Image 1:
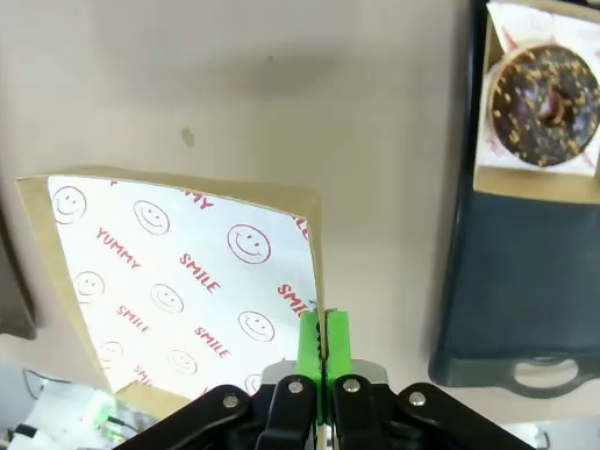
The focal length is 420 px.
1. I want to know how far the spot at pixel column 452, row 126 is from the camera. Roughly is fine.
approx. 31 centimeters
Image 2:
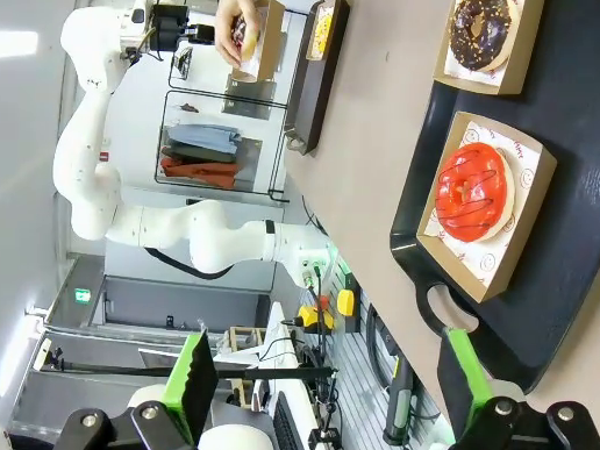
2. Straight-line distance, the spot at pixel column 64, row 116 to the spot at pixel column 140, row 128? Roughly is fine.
approx. 86 centimeters
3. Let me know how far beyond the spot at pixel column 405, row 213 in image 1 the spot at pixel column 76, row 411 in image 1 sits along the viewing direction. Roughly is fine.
approx. 33 centimeters
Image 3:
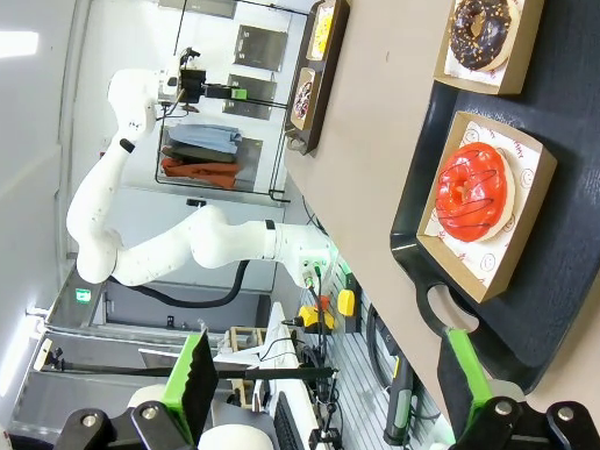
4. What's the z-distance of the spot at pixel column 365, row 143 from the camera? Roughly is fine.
approx. 70 centimeters
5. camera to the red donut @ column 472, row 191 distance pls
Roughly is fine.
approx. 35 centimeters
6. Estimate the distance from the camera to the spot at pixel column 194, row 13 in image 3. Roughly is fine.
approx. 396 centimeters
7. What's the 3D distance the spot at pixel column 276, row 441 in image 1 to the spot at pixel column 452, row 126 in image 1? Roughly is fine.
approx. 29 centimeters
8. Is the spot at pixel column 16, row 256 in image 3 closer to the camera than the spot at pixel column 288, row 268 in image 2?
nope
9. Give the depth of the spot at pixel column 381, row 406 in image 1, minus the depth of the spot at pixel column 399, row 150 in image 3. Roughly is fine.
-48 centimeters
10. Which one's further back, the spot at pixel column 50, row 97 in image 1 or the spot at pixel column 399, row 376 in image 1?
the spot at pixel column 399, row 376 in image 1
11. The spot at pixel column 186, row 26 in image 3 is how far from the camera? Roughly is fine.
approx. 400 centimeters
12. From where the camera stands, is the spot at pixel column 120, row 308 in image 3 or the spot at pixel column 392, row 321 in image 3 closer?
the spot at pixel column 392, row 321 in image 3
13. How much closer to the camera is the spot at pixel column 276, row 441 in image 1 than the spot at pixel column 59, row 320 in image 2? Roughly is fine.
392 centimeters
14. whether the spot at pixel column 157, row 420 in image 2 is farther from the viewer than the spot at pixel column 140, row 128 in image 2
nope
